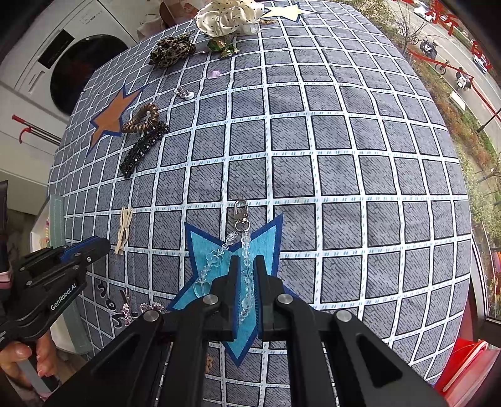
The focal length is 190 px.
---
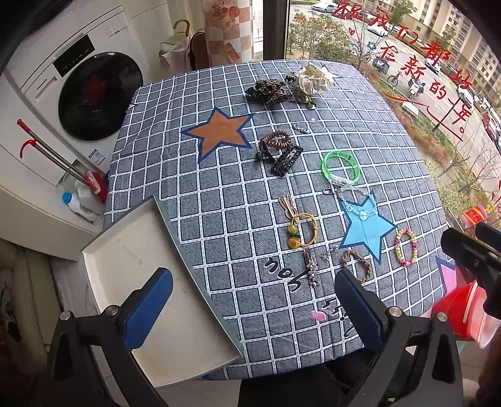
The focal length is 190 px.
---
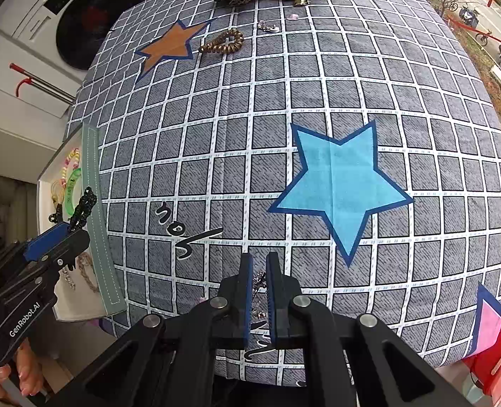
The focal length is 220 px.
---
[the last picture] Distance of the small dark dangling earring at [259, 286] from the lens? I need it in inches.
roughly 7.5 in
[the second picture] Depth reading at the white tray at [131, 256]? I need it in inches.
roughly 11.6 in
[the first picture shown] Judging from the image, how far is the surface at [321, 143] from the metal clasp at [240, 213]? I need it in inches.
roughly 3.8 in
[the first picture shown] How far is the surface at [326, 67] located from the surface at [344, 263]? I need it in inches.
roughly 8.6 in
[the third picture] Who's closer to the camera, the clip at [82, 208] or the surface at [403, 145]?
the clip at [82, 208]
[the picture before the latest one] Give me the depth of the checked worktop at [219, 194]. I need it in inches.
roughly 13.0 in
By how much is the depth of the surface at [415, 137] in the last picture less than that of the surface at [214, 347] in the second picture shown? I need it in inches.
3.0 in
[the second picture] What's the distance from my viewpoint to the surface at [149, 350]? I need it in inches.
roughly 9.5 in
